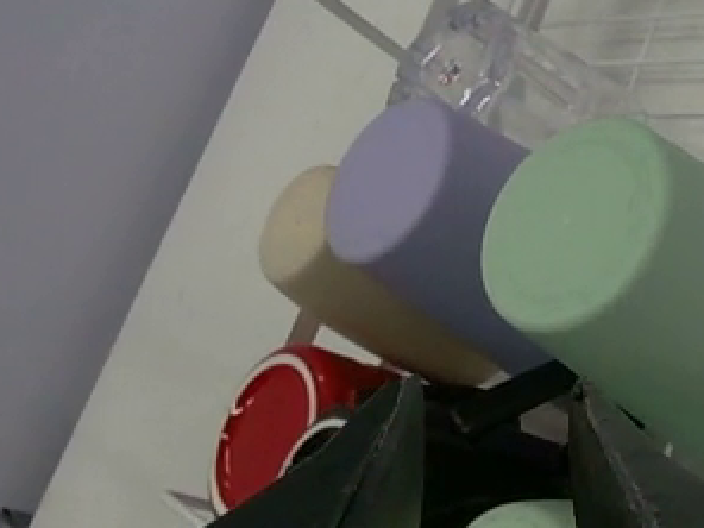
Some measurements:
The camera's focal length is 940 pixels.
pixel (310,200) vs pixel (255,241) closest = pixel (310,200)
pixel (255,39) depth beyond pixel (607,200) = 73.0 centimeters
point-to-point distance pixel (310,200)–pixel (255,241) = 36.4 centimeters
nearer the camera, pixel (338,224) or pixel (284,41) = pixel (338,224)
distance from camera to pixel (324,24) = 80.5 centimeters
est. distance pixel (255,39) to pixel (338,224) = 67.8 centimeters
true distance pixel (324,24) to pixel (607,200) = 62.0 centimeters
